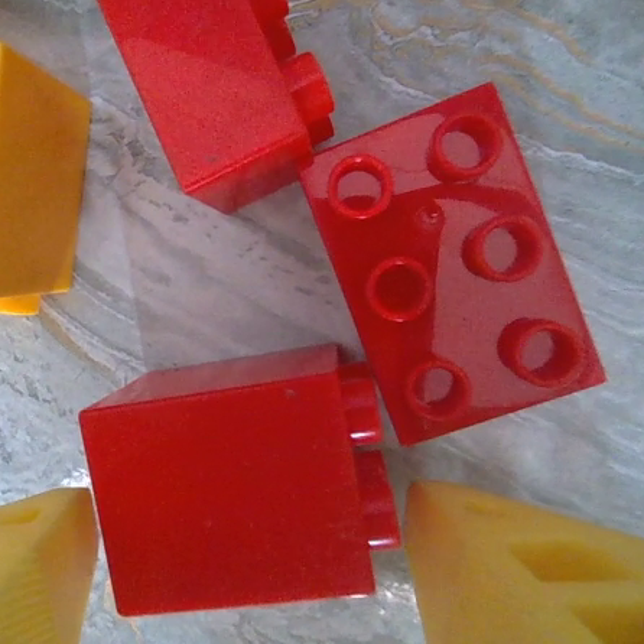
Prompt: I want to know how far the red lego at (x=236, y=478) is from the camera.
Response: 7.9 cm or so.

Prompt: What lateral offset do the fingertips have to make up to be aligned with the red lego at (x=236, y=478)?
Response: That's 0.2 cm to the left.

